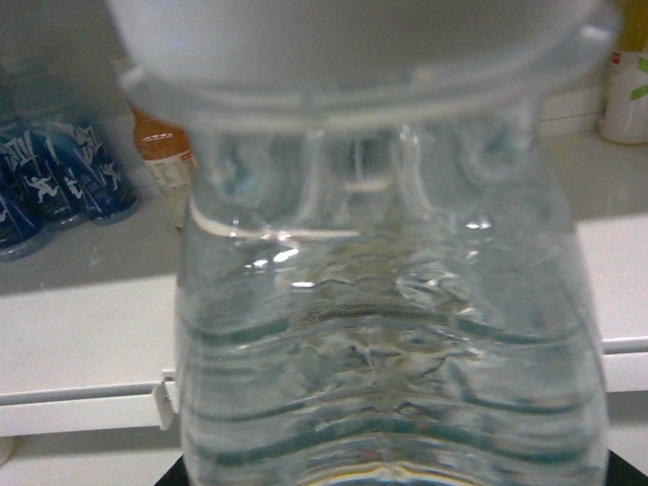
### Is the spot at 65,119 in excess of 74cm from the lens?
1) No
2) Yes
1

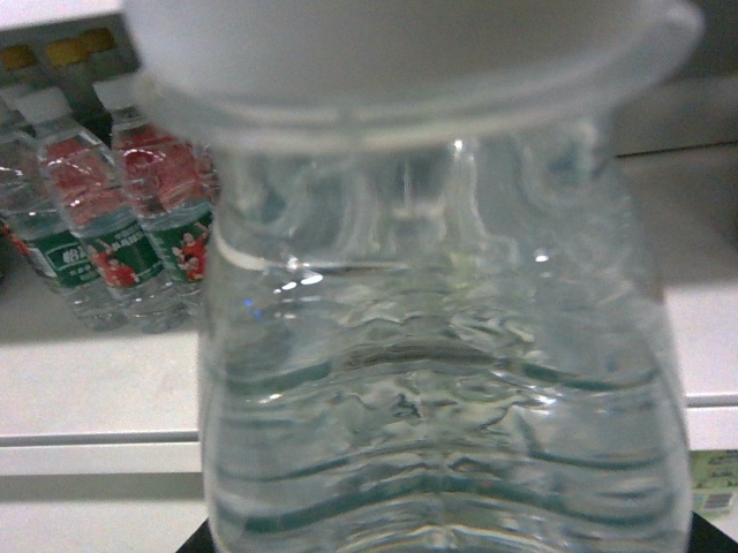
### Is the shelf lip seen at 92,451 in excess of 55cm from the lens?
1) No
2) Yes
1

